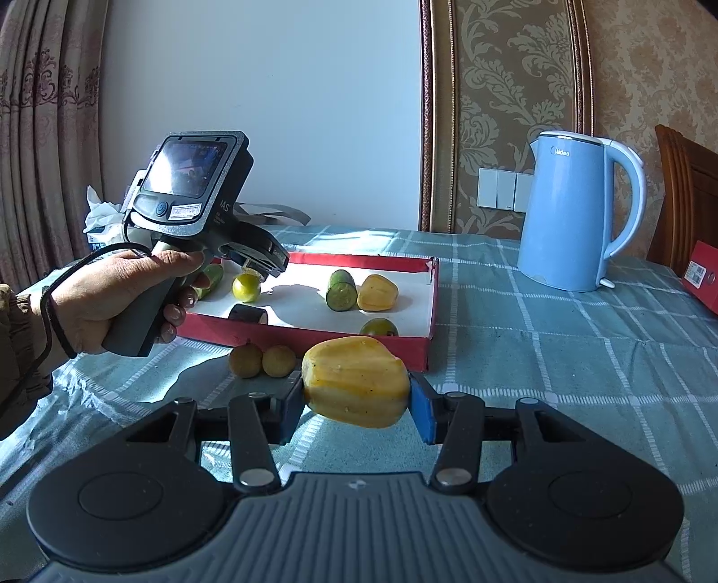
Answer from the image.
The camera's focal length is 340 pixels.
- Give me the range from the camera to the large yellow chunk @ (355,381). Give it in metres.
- The camera is separated from the large yellow chunk @ (355,381) by 0.123 metres.
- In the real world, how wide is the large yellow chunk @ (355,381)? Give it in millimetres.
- The breadth of the large yellow chunk @ (355,381) is about 40 millimetres.
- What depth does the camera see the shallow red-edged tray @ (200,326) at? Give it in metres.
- The depth of the shallow red-edged tray @ (200,326) is 0.305 metres.
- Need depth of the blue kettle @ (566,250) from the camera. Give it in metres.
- The z-distance from the camera to the blue kettle @ (566,250) is 0.414 metres.
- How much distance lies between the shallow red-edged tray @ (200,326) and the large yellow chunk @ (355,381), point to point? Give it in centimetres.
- The shallow red-edged tray @ (200,326) and the large yellow chunk @ (355,381) sit about 23.7 centimetres from each other.
